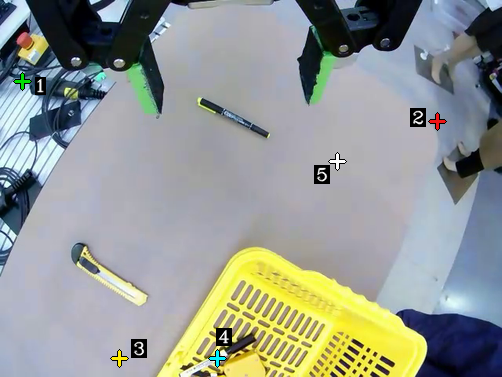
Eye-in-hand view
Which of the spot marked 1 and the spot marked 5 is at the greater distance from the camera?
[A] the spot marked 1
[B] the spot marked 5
A
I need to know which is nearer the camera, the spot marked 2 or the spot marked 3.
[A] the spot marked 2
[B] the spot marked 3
B
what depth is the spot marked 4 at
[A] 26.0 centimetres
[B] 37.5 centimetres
B
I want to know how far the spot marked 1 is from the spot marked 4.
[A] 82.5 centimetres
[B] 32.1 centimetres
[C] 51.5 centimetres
A
